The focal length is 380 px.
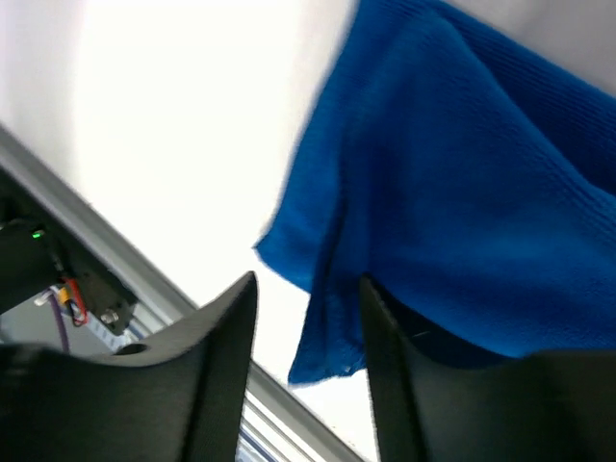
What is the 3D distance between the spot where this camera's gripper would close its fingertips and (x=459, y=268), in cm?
6.1

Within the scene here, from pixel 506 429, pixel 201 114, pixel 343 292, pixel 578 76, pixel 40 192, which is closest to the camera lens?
pixel 506 429

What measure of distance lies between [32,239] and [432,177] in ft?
1.08

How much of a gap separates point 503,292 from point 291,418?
0.22 metres

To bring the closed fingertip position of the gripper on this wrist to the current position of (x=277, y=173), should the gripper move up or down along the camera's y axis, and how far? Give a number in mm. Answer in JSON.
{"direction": "up", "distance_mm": 47}

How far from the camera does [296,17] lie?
0.15m

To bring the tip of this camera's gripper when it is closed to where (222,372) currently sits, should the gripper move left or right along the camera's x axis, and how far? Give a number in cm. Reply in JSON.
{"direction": "left", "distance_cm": 2.1}

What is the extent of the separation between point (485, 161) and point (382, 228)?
0.05 metres

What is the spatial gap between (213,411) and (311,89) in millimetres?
131

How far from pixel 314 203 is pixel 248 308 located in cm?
6.8

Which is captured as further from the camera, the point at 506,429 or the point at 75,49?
the point at 75,49

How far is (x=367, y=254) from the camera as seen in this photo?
0.523 ft

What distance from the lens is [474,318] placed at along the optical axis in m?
0.16

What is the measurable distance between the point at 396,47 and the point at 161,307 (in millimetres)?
267

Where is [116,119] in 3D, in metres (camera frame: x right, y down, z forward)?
(-0.121, -0.071, 0.232)

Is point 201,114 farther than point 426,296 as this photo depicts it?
Yes

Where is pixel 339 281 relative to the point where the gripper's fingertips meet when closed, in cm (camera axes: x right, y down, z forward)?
(1.2, 0.2, 0.3)

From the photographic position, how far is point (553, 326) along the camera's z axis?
14.4 centimetres

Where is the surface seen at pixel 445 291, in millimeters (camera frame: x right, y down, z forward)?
(56, 24, 159)

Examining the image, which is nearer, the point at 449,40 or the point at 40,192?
the point at 449,40

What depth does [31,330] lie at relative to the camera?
1.620ft

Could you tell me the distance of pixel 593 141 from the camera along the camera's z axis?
0.12m

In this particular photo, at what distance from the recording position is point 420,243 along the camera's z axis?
155 mm

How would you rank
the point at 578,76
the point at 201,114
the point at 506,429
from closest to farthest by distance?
the point at 506,429 → the point at 578,76 → the point at 201,114

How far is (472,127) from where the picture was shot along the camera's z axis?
4.96 inches

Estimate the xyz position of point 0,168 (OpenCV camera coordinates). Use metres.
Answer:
(-0.269, -0.056, 0.321)

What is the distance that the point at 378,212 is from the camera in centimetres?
15.5
